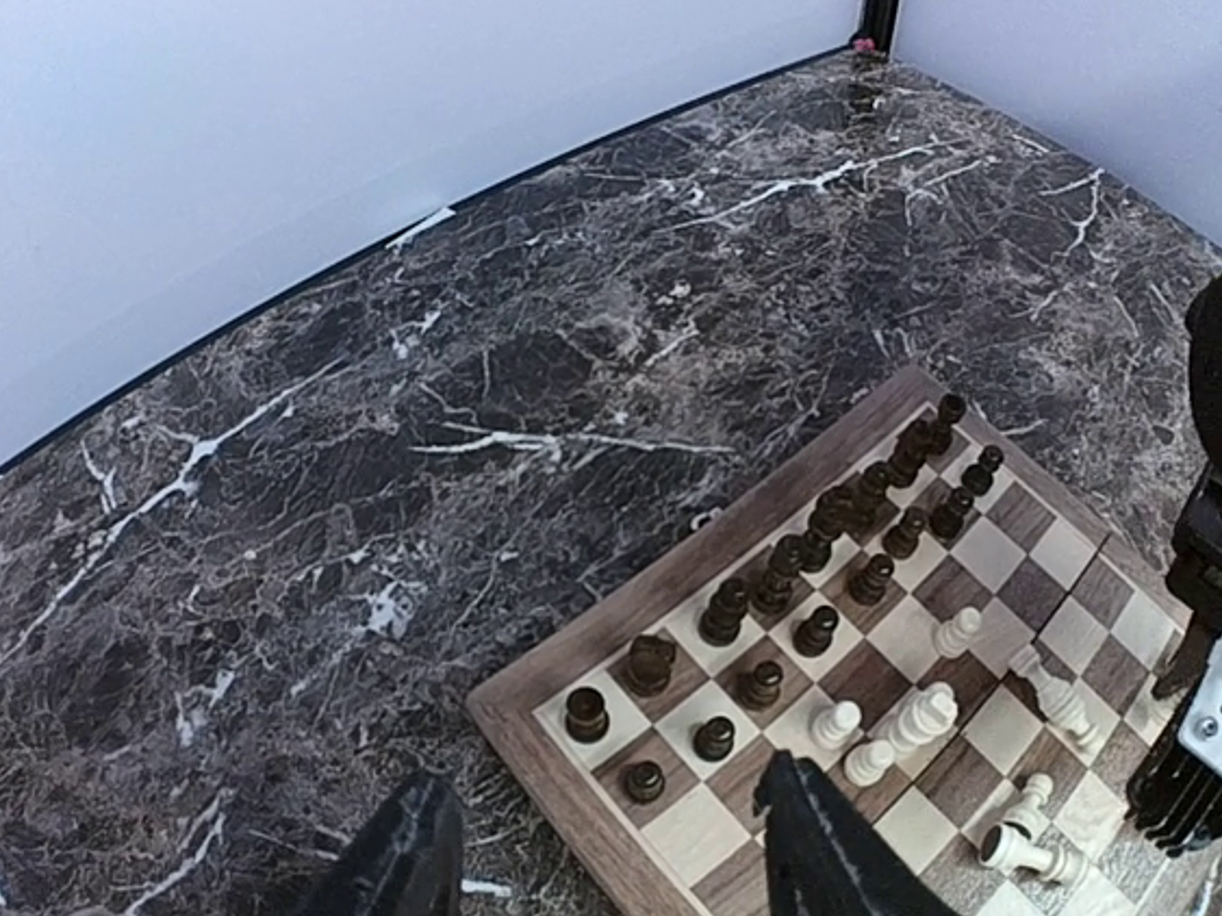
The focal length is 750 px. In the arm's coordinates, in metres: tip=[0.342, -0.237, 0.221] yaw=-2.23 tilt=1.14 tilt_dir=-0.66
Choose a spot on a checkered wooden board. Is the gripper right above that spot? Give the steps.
Checkered wooden board: pixel (1032, 563)
Where the gripper would land: (614, 889)
Error right in the image ≈ 0.200 m
Error up in the image ≈ 0.122 m
Image right, in the arm's axes = (cos(yaw), sin(yaw)) = (cos(-2.23), sin(-2.23)) = (-0.612, -0.790)
Image up, in the arm's axes = (-sin(yaw), cos(yaw)) = (0.790, -0.612)
Move = error right × image right + error up × image up = 0.200 × (-0.612, -0.790) + 0.122 × (0.790, -0.612) = (-0.026, -0.233) m
Target = tip + move = (0.342, -0.237) + (-0.026, -0.233) = (0.316, -0.470) m
Distance to move = √((-0.026)² + (-0.233)²) = 0.234 m
Lined up (within 0.02 m)? 0.234 ≥ 0.02, so no
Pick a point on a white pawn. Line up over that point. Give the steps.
White pawn: pixel (958, 630)
Where the gripper would land: (614, 889)
Error right in the image ≈ 0.141 m
Error up in the image ≈ 0.086 m
Image right, in the arm's axes = (cos(yaw), sin(yaw)) = (cos(-2.23), sin(-2.23)) = (-0.612, -0.790)
Image up, in the arm's axes = (-sin(yaw), cos(yaw)) = (0.790, -0.612)
Move = error right × image right + error up × image up = 0.141 × (-0.612, -0.790) + 0.086 × (0.790, -0.612) = (-0.018, -0.164) m
Target = tip + move = (0.342, -0.237) + (-0.018, -0.164) = (0.324, -0.401) m
Distance to move = √((-0.018)² + (-0.164)²) = 0.165 m
Lined up already (within 0.02 m)? 0.165 ≥ 0.02, so no
